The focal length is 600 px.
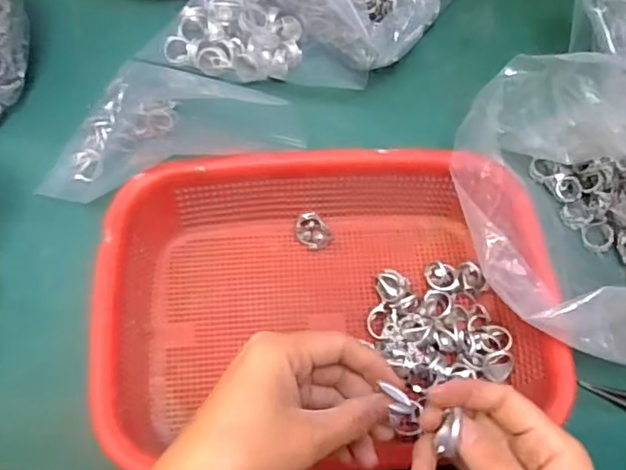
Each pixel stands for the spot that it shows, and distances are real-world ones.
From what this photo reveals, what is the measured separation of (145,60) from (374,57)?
0.647 feet

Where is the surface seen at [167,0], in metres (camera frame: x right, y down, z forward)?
(-0.135, -0.218, 0.564)

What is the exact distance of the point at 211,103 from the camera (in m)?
0.511

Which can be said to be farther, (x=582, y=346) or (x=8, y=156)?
(x=8, y=156)

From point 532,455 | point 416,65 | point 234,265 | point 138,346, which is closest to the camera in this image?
point 532,455

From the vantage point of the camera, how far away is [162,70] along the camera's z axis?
0.514 metres

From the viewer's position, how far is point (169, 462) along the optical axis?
0.825 feet

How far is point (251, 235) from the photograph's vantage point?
18.07 inches

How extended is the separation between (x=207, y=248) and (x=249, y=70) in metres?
0.165

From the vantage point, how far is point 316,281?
45.0 cm

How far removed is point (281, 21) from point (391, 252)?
23.1 centimetres

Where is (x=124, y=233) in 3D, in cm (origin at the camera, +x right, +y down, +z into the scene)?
(-12.2, -0.1, 39.1)

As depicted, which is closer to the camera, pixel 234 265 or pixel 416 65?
pixel 234 265

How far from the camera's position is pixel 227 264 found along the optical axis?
1.491ft

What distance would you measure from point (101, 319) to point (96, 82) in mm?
261

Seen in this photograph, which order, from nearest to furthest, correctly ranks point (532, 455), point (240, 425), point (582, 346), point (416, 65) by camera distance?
point (240, 425) → point (532, 455) → point (582, 346) → point (416, 65)

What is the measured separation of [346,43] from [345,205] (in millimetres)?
152

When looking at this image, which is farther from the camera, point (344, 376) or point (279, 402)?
point (344, 376)

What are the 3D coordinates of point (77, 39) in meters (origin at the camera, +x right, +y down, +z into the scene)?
(-0.210, -0.174, 0.541)

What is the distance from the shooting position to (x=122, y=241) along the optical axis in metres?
0.388

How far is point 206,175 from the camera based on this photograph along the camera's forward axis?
0.408 meters

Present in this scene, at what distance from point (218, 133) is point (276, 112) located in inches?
2.02

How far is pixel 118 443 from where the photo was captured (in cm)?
33.4
